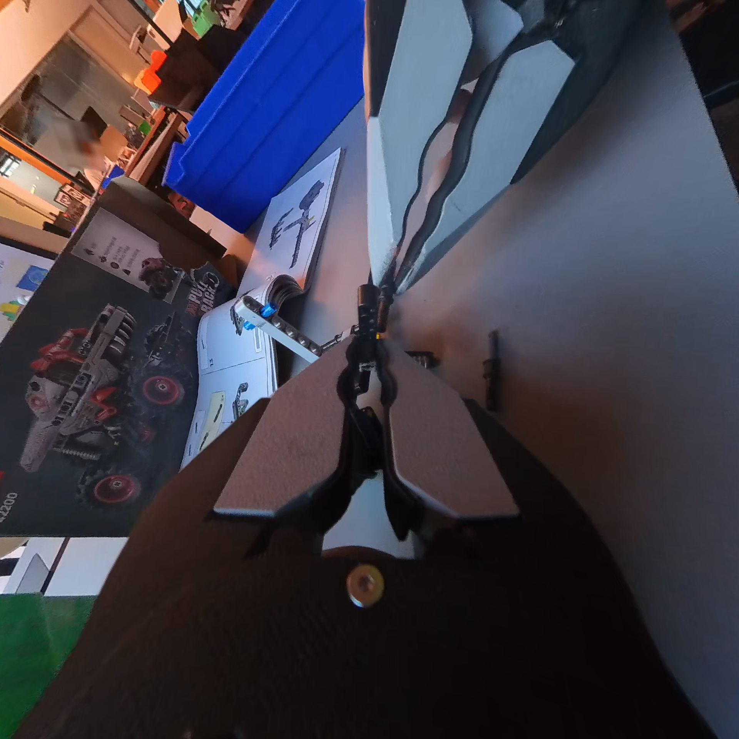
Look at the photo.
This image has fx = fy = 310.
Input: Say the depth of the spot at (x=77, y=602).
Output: 23.4 cm
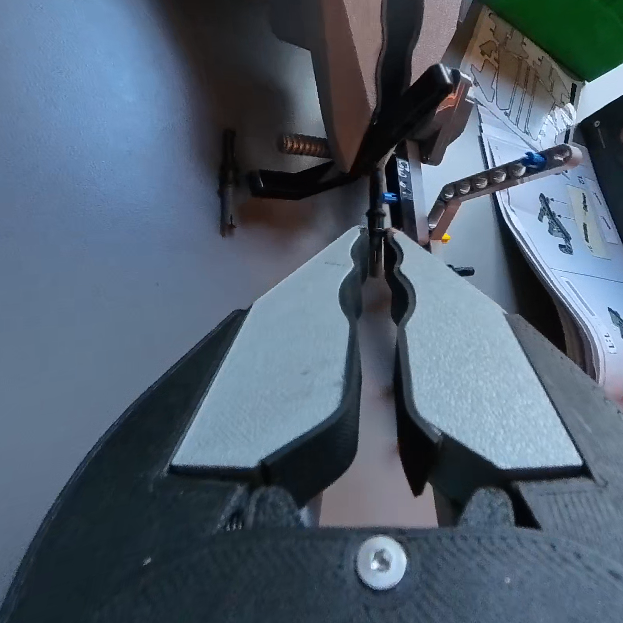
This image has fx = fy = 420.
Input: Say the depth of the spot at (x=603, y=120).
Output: 28.0 cm
